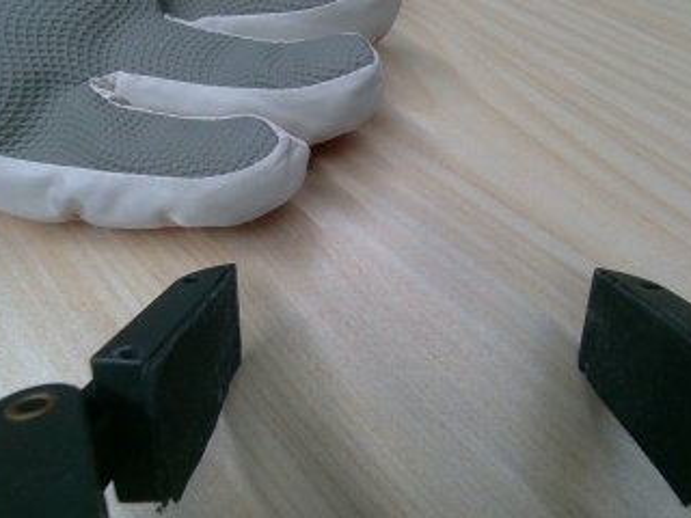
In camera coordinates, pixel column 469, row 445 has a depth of 9.6cm.
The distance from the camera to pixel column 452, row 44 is 15.8cm.
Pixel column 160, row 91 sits 11.6cm from the camera.
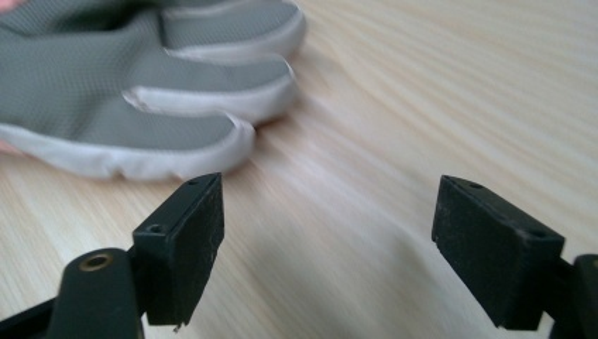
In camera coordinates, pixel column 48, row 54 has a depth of 12.0cm.
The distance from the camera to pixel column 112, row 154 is 11.6cm.
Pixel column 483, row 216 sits 7.3cm from the camera.
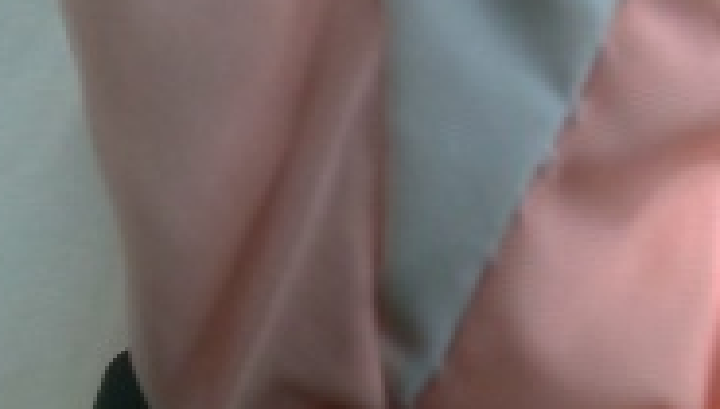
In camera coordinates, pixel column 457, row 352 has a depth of 6.1cm.
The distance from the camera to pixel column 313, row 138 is 6.2cm.
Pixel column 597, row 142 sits 5.7cm from the camera.
